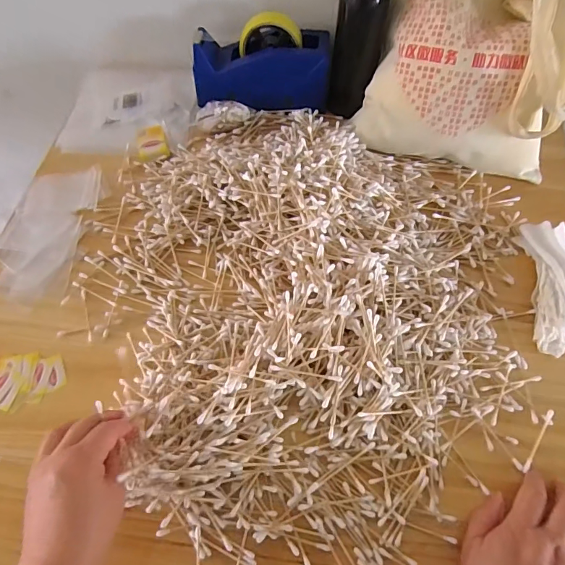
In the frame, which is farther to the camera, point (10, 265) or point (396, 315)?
point (10, 265)

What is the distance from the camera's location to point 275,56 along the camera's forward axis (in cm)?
59.8

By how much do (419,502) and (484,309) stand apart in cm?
23.1

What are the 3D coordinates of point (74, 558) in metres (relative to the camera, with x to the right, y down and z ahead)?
(-0.154, 0.204, 0.307)

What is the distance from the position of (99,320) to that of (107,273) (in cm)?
6.4

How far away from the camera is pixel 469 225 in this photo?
55.0cm

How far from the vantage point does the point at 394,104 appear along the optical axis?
1.827 feet

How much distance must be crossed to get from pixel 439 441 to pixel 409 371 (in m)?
0.076

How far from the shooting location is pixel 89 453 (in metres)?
0.343

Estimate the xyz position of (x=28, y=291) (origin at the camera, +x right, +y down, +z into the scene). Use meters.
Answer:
(-0.325, 0.011, 0.532)

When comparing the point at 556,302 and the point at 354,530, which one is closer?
the point at 354,530

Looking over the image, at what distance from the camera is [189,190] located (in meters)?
0.566

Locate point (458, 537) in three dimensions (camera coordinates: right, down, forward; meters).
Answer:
(0.165, 0.239, 0.387)

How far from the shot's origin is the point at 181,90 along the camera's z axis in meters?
0.671

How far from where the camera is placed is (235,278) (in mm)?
517

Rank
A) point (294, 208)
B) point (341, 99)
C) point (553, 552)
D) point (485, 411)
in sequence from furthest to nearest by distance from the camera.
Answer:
point (341, 99), point (294, 208), point (485, 411), point (553, 552)

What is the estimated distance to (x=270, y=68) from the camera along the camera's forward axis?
607 mm

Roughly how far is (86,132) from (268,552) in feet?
2.089

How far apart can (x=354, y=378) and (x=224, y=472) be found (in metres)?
0.156

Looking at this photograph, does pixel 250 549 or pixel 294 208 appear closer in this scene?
pixel 250 549

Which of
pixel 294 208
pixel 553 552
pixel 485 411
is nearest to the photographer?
pixel 553 552

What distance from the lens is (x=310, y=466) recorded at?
0.412 m

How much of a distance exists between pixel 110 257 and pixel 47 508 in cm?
30.3
